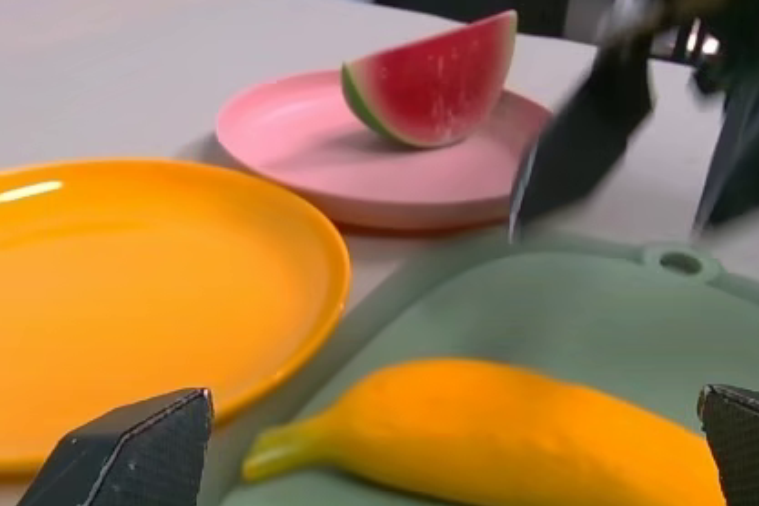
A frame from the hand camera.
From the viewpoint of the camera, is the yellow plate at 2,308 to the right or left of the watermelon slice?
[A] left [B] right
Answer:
A
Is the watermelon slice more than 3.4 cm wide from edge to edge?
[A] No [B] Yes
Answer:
B
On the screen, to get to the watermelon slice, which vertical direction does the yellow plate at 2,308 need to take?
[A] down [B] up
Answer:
B
